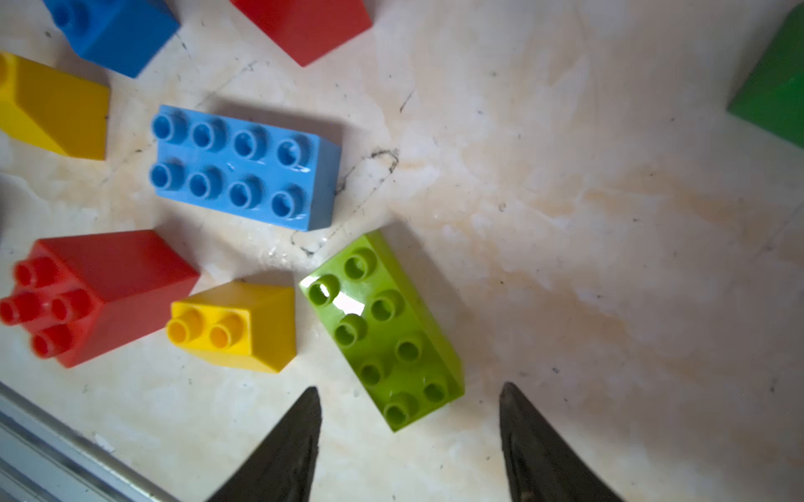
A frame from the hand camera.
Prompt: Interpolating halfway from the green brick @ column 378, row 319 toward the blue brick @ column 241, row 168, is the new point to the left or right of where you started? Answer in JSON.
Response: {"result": "left"}

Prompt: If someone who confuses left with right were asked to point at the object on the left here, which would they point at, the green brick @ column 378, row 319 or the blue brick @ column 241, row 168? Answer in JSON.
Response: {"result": "the green brick"}

